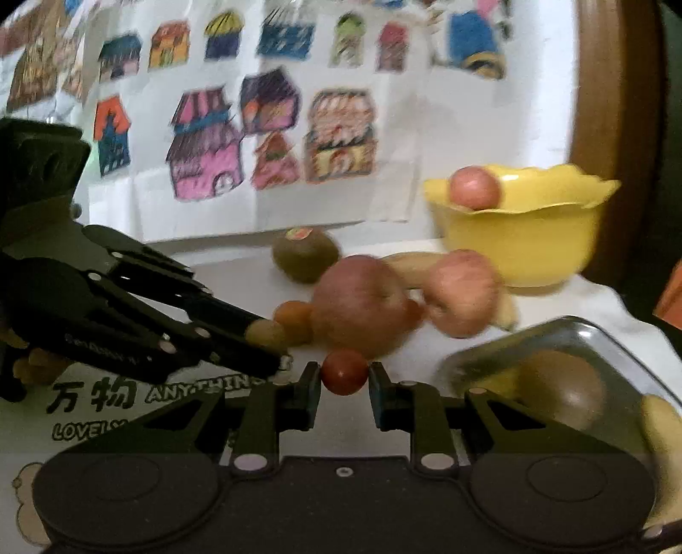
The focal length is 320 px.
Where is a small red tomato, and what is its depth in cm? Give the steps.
Pixel: (344, 373)
Edge pixels: (338, 395), (350, 350)
Size in the image = √((350 − 338)² + (395 − 350)²) = 47 px
Physical size ≈ 2.0 cm
Distance from the camera = focal length × physical size / size in the image = 320 × 2.0 / 47 = 13.6 cm
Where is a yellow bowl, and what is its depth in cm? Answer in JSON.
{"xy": [524, 243], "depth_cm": 23.6}
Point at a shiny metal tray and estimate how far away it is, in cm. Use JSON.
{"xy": [614, 345], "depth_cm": 21.3}
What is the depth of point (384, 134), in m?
0.32
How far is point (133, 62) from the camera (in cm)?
18.7
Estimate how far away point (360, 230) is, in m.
0.37
